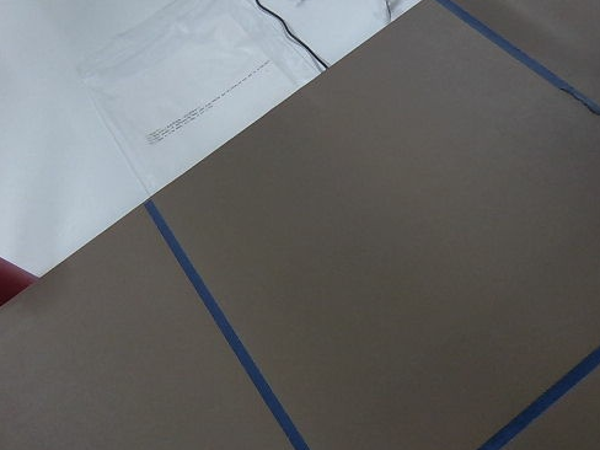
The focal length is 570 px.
[INFO] the surface at (390, 85) depth: 0.61 m.
[INFO] the surface at (137, 181) camera range: 0.78 m.
[INFO] the surface at (518, 315) range from camera: 0.47 m.
[INFO] estimated depth of the surface at (462, 234): 0.51 m.
[INFO] greater camera distance (the surface at (317, 422), the surface at (396, 121)): The surface at (396, 121).
[INFO] range to the surface at (546, 442): 0.42 m.
